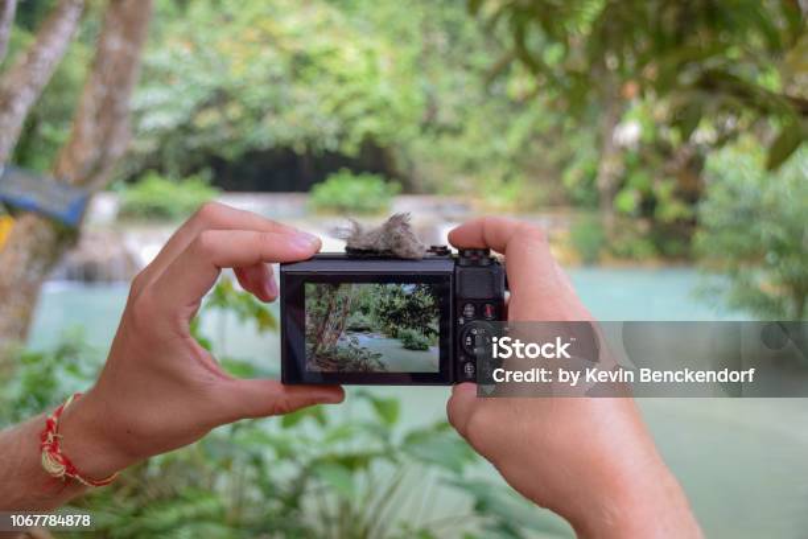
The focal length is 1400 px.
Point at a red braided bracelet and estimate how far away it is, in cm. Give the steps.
Pixel: (56, 453)
Endpoints: (46, 419), (82, 484)
Span in pixels = sqrt((82 - 46)**2 + (484 - 419)**2) = 74 px
Actual span ~ 3.7 cm
Depth = focal length * actual span / span in pixels = 1400 * 3.7 / 74 = 70.0 cm
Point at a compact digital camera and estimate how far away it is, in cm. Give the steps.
Pixel: (388, 317)
Endpoints: (283, 328), (502, 304)
Span in pixels = sqrt((502 - 283)**2 + (328 - 304)**2) = 220 px
Actual span ~ 10.5 cm
Depth = focal length * actual span / span in pixels = 1400 * 10.5 / 220 = 66.8 cm
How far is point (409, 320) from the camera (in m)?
0.668
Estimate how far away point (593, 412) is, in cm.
57.3
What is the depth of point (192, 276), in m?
0.643
